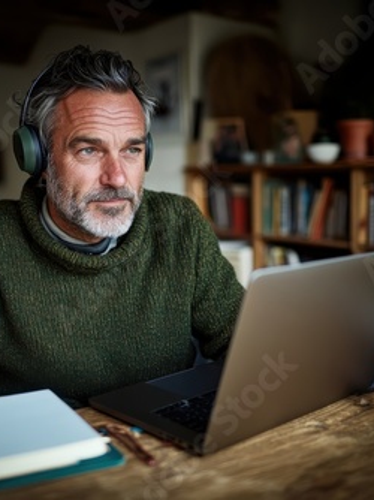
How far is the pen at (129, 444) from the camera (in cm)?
85.3
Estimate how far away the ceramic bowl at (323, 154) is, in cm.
283.6
